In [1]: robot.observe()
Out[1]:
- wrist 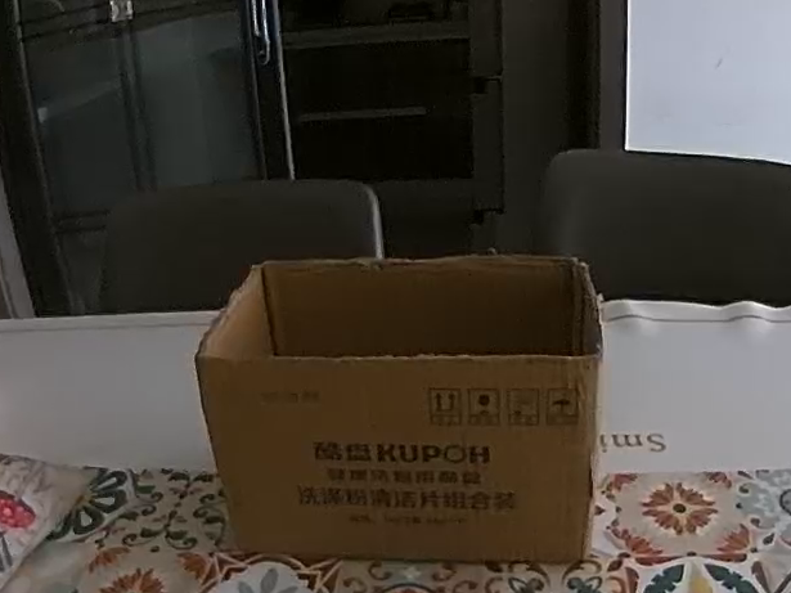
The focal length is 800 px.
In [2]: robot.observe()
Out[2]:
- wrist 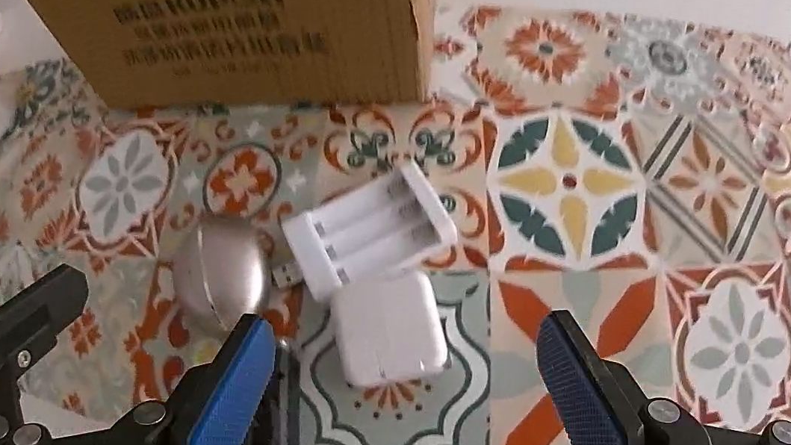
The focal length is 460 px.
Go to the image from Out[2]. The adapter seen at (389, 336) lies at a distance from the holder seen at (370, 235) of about 5.8 centimeters.
